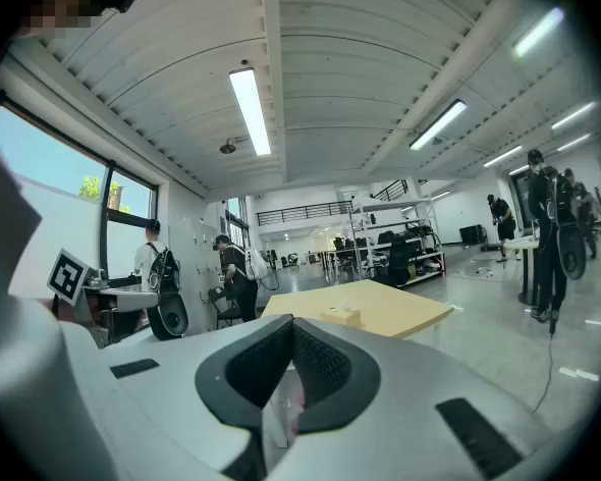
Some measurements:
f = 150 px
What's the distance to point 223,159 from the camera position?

It's roughly 224 cm from the lens.

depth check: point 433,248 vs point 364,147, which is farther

point 433,248

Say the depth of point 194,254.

Close to 190 cm.

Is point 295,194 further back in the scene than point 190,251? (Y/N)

Y

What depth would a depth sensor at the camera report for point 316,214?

I'd say 477 cm.

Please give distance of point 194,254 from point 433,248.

About 466 cm apart.

